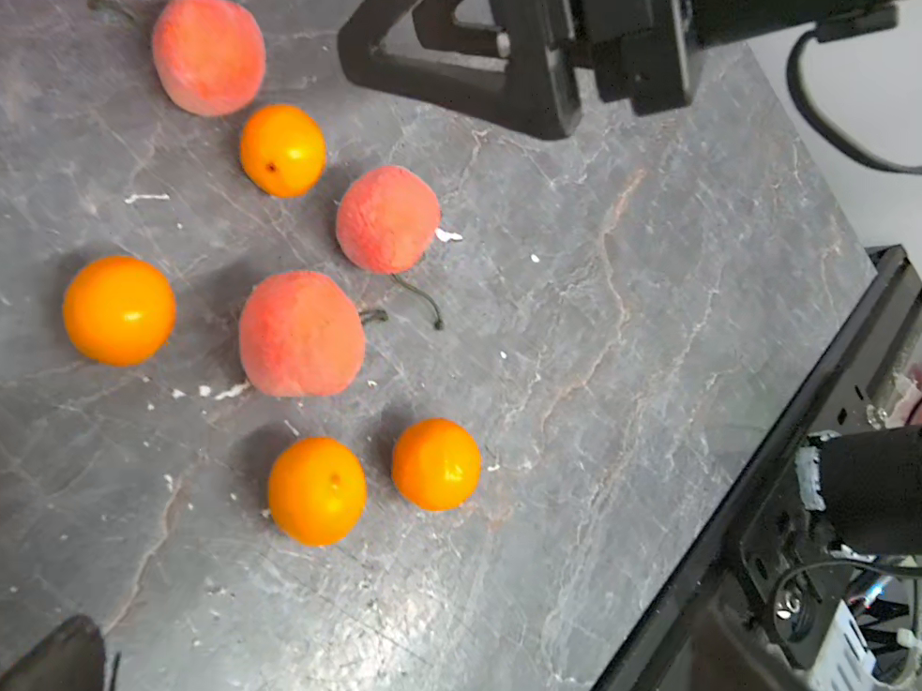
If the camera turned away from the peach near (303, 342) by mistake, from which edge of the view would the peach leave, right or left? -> left
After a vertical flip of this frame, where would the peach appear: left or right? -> left
